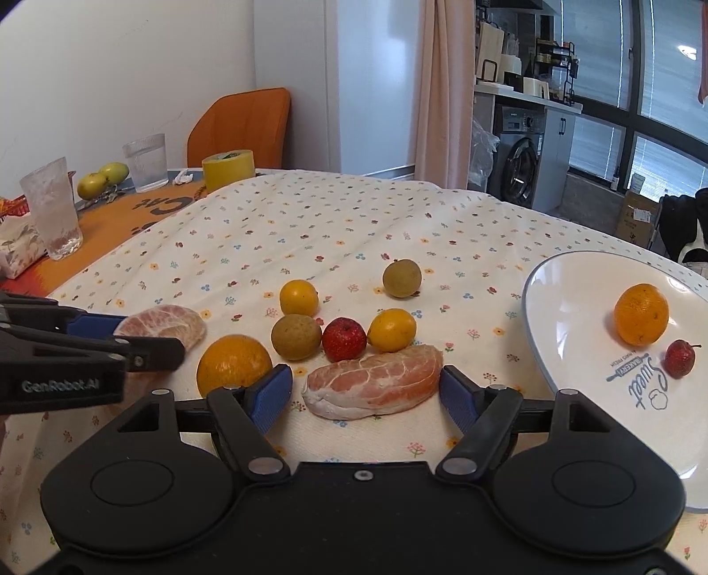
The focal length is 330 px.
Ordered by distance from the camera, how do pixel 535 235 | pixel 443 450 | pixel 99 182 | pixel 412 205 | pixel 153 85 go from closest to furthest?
pixel 443 450
pixel 535 235
pixel 412 205
pixel 99 182
pixel 153 85

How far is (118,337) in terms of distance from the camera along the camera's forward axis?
4.78 inches

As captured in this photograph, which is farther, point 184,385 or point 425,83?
point 425,83

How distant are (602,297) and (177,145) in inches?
51.58

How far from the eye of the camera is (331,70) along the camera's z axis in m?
0.752

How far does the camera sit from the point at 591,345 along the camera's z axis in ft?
0.565

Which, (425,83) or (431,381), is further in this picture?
(425,83)

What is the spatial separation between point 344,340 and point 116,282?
23.0 centimetres

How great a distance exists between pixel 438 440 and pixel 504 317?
0.336ft

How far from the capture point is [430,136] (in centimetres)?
103.9

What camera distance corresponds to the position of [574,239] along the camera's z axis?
0.310 meters

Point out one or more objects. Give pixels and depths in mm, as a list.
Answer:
- white plate [571,283]: 194 mm
- big orange [233,365]: 133 mm
- flowered tablecloth [336,212]: 346 mm

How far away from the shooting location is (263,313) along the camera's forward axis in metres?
0.209

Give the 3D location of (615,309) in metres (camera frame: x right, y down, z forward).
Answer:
(0.169, 0.012, 0.174)

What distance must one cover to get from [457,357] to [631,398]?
0.372 ft

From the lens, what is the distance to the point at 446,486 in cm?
5.1

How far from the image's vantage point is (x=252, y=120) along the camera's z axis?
93.7cm

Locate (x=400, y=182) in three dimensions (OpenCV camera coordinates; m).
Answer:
(0.051, -0.153, 0.441)
